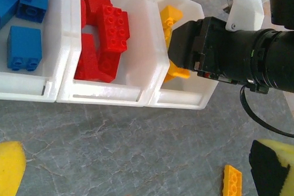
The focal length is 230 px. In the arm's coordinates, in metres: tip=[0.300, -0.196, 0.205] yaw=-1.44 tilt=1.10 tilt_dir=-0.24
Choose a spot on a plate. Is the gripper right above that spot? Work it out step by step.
Plate: at (231, 185)
Where the gripper would land: (27, 181)
Gap right in the image ≈ 0.306 m
Gap up in the image ≈ 0.004 m
Image right, in the arm's axes = (cos(yaw), sin(yaw)) = (cos(-1.44), sin(-1.44)) = (0.130, -0.991)
Image up, in the arm's axes = (-sin(yaw), cos(yaw)) = (0.991, 0.130)
Move = gap right × image right + gap up × image up = 0.306 × (0.130, -0.991) + 0.004 × (0.991, 0.130) = (0.044, -0.303) m
Goal = tip + move = (0.300, -0.196) + (0.044, -0.303) = (0.344, -0.499) m
Distance to move = √(0.044² + (-0.303)²) = 0.306 m
Lined up (within 0.02 m)? 0.306 ≥ 0.02, so no
